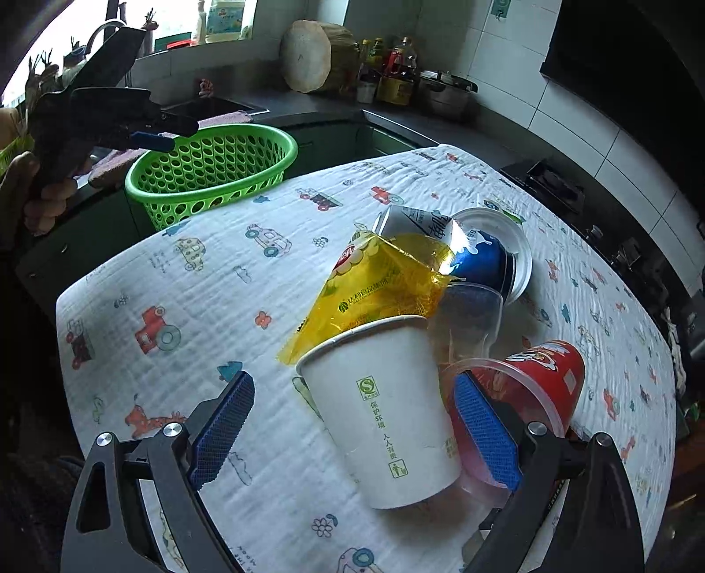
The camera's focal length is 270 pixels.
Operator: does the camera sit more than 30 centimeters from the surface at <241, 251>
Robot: nope
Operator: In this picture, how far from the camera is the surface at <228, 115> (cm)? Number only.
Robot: 50
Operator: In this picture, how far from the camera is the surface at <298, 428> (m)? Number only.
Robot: 0.15
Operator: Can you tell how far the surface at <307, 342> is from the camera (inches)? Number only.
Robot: 6
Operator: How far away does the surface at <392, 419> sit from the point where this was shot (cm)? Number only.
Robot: 11
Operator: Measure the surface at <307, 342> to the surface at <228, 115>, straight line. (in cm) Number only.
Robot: 65
